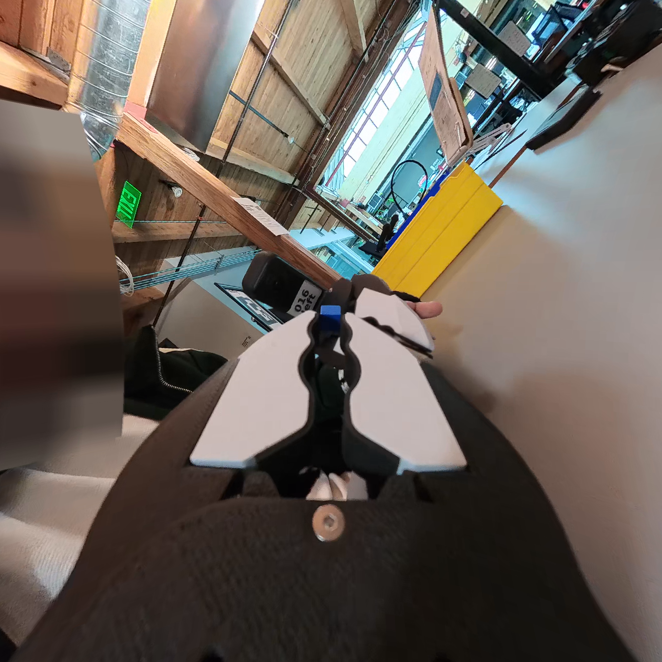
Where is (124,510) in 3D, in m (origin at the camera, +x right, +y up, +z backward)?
(-0.041, -0.036, -0.055)

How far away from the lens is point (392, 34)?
484.5 cm

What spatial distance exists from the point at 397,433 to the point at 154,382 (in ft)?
1.292

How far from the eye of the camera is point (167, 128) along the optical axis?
2281 millimetres

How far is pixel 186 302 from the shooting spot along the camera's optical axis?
14.740 feet

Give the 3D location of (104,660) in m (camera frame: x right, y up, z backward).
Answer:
(-0.030, -0.043, -0.036)

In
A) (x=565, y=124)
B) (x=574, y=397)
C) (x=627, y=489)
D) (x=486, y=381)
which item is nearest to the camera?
(x=627, y=489)

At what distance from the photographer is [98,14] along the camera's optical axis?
1.420m

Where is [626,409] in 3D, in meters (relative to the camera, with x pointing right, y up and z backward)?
(0.127, -0.034, -0.120)

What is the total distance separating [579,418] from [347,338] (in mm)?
122

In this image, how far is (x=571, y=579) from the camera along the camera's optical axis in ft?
0.156

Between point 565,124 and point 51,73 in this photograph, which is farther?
point 51,73

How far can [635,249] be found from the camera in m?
0.173

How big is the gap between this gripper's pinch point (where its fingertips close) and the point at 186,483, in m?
0.100

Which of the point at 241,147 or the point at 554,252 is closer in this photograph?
the point at 554,252

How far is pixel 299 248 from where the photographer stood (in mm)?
2064

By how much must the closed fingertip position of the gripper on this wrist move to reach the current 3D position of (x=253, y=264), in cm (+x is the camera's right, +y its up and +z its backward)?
(-6.9, 5.2, -10.4)

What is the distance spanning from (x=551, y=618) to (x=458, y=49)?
7.386 metres

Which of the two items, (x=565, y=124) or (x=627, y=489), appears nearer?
(x=627, y=489)

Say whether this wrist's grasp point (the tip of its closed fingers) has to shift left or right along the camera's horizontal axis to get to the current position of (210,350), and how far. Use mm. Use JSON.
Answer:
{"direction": "left", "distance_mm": 2012}

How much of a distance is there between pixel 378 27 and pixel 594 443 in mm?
6635

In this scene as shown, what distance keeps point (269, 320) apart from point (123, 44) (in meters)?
1.858

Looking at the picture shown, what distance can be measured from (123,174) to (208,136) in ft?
2.723

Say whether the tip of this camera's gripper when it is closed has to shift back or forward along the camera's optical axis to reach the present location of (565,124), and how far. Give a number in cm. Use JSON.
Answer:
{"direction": "forward", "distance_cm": 30.1}

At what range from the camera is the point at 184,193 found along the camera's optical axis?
3859mm

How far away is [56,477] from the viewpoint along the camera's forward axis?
0.295 meters

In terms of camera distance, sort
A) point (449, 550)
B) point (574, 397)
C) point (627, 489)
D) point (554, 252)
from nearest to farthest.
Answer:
1. point (449, 550)
2. point (627, 489)
3. point (574, 397)
4. point (554, 252)
